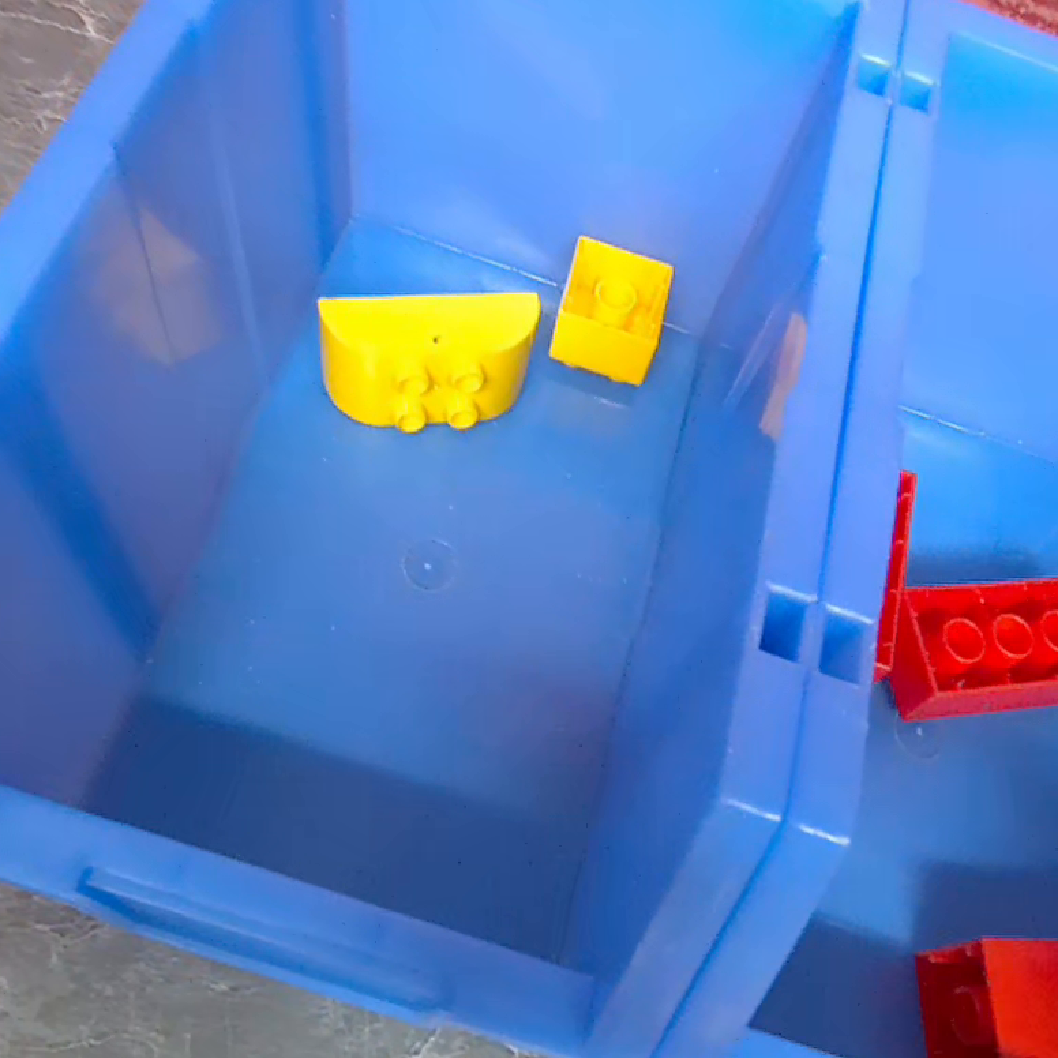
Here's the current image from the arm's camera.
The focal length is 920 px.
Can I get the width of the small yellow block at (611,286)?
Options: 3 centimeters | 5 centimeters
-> 3 centimeters
